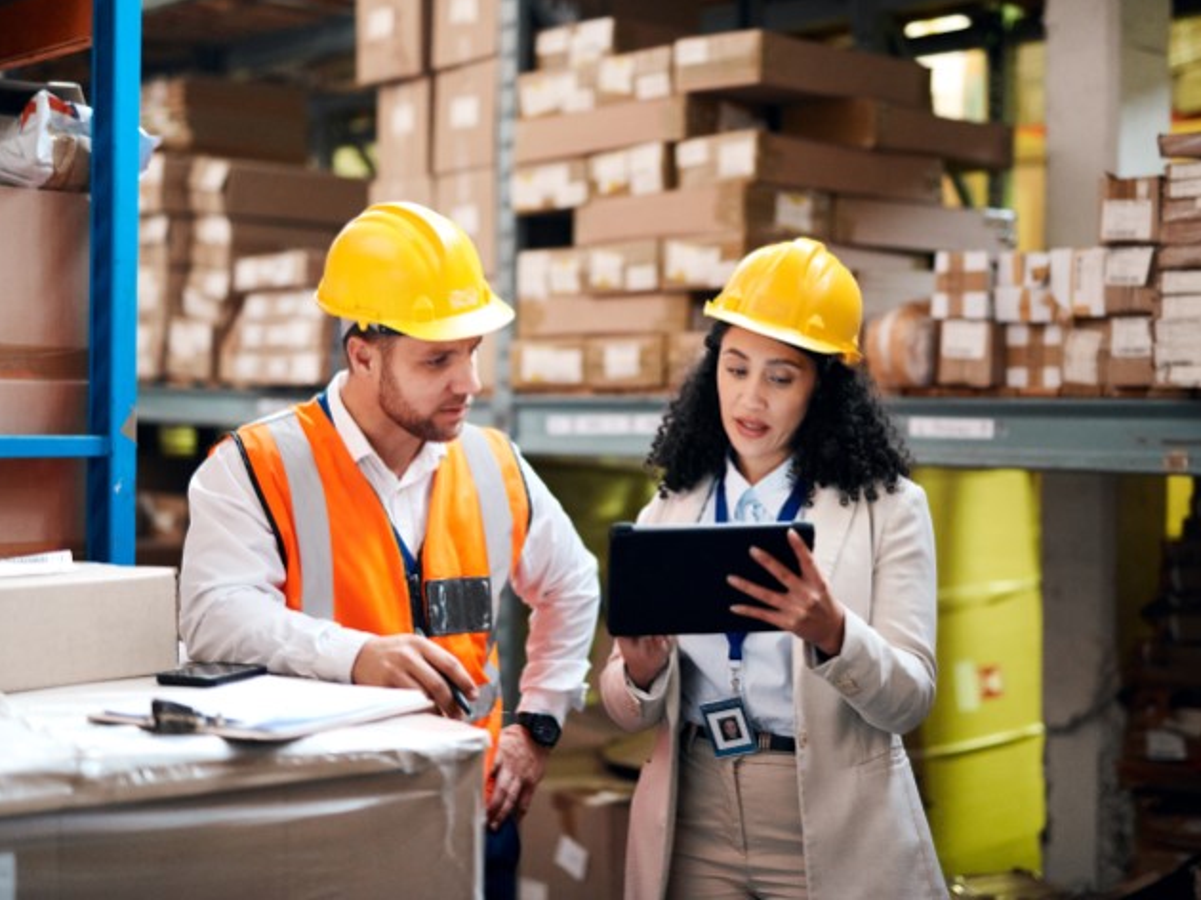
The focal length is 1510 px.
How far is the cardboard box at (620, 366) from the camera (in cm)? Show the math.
Edges: (585, 363), (666, 363)
True size: about 27.0 cm
Apparent size = 666 - 585 = 81 px
Distance from the camera = focal length * true size / apparent size = 1510 * 27.0 / 81 = 503.3 cm
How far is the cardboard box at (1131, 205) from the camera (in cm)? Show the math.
Edges: (1131, 177), (1131, 244)
True size: about 16.7 cm
Apparent size = 244 - 177 = 67 px
Distance from the camera = focal length * true size / apparent size = 1510 * 16.7 / 67 = 376.4 cm
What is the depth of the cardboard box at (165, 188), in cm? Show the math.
Edges: (164, 151), (164, 213)
True size: about 27.7 cm
Apparent size = 213 - 151 = 62 px
Distance from the camera = focal length * true size / apparent size = 1510 * 27.7 / 62 = 674.6 cm
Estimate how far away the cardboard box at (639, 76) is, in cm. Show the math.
Edges: (596, 81), (673, 70)
True size: about 26.3 cm
Apparent size = sqrt((673 - 596)^2 + (81 - 70)^2) = 78 px
Distance from the camera = focal length * true size / apparent size = 1510 * 26.3 / 78 = 509.1 cm
